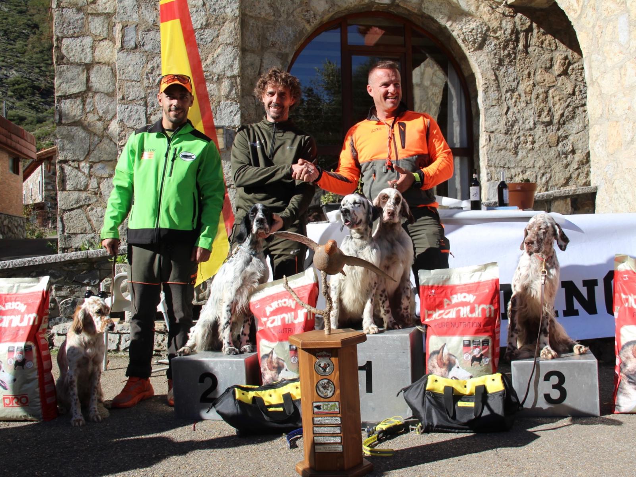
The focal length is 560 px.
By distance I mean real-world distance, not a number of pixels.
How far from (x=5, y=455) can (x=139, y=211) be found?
1.41m

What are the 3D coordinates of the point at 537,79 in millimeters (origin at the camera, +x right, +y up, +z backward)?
(2436, 1768, -6220)

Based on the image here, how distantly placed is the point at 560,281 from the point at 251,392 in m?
2.38

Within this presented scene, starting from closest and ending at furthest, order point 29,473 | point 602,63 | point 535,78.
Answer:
point 29,473 < point 602,63 < point 535,78

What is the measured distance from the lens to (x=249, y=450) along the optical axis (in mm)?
2504

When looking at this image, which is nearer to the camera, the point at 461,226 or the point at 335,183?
the point at 335,183

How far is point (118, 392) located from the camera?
3.62m

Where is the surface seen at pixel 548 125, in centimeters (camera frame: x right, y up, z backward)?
(257, 126, -622)

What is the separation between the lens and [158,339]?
4863mm

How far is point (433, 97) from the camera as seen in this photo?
6.64m

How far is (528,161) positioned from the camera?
6.16m

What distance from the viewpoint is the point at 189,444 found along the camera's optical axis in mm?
2605

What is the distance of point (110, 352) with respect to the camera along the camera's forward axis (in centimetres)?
489

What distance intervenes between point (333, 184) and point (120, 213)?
1.31 m

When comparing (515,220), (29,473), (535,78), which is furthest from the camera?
(535,78)

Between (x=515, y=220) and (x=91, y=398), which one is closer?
(x=91, y=398)

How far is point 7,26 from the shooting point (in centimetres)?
4390

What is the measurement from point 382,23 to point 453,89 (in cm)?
112

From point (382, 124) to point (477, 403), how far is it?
172 centimetres

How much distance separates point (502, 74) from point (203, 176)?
4166 millimetres

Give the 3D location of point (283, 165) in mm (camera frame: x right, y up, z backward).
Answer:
(-199, 420, -3211)

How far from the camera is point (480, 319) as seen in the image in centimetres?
283
